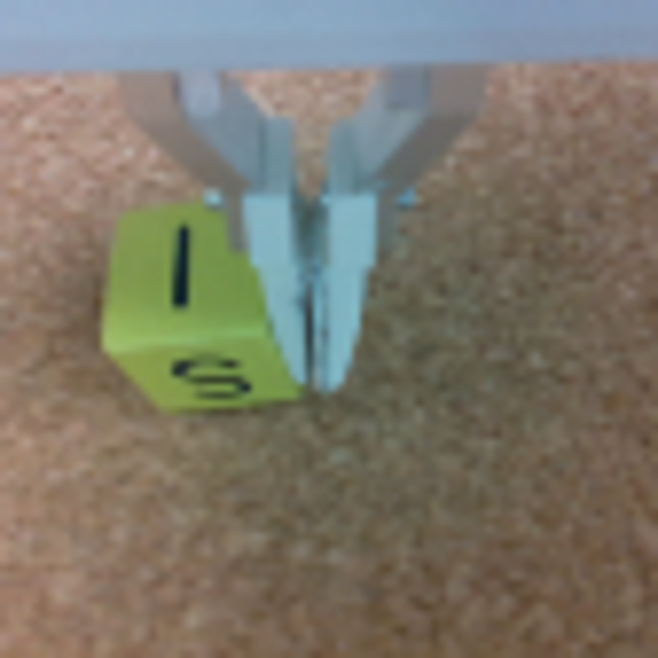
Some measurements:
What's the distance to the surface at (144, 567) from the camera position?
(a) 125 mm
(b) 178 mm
(b) 178 mm
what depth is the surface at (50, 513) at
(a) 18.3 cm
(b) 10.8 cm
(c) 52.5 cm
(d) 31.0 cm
(a) 18.3 cm
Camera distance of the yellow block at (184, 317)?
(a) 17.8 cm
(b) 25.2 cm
(a) 17.8 cm
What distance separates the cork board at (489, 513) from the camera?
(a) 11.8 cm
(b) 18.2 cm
(b) 18.2 cm
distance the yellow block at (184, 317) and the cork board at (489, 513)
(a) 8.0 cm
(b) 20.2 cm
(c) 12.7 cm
(a) 8.0 cm
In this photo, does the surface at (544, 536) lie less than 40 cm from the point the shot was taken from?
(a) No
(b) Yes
(b) Yes
